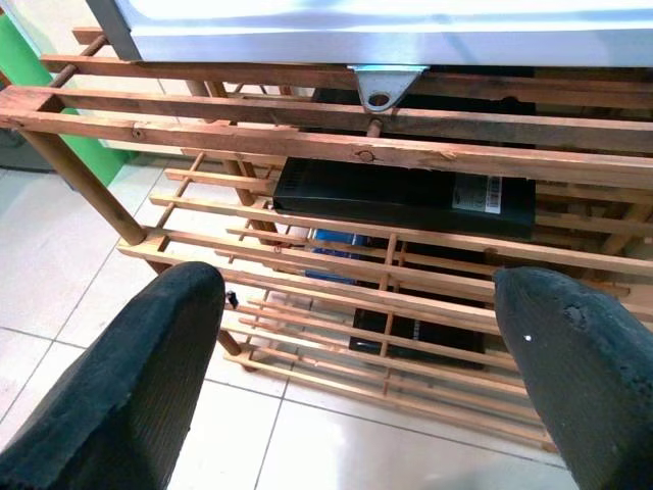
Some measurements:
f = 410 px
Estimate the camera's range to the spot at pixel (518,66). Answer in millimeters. 251 millimeters.
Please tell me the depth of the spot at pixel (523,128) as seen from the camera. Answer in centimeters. 23.3 centimeters.
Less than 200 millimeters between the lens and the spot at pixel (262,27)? No.
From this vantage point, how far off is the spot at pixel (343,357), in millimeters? 801 millimeters.
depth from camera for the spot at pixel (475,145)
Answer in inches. 8.9 inches.
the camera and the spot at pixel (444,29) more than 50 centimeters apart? No.
